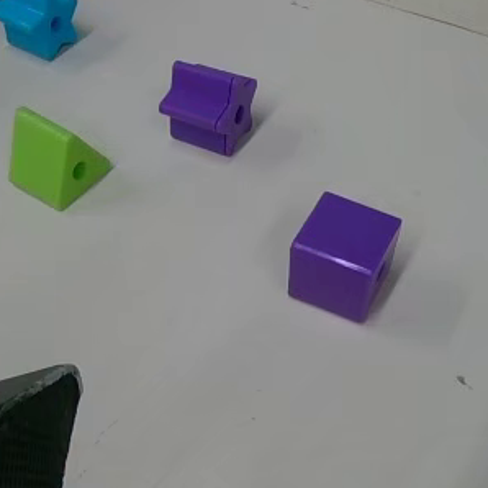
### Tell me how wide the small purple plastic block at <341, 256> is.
approximately 31 mm

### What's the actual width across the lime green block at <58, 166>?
approximately 35 mm

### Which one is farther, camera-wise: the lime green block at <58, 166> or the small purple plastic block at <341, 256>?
the lime green block

